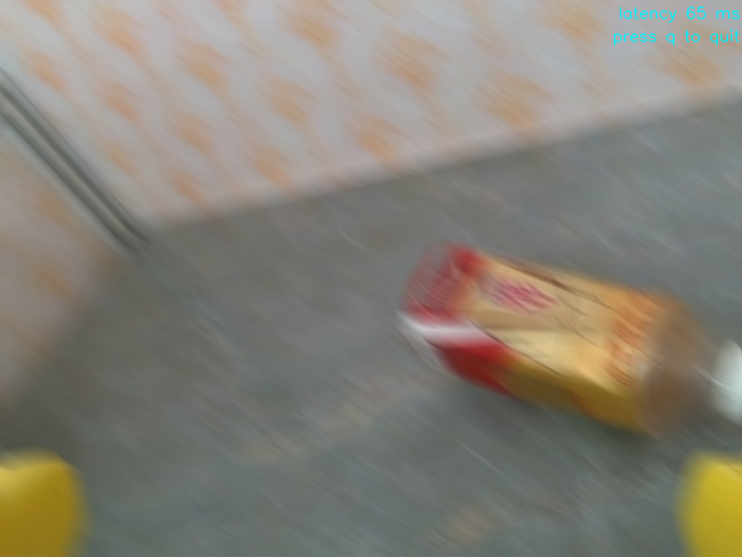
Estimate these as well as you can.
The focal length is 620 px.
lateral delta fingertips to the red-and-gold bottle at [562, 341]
8.4 cm right
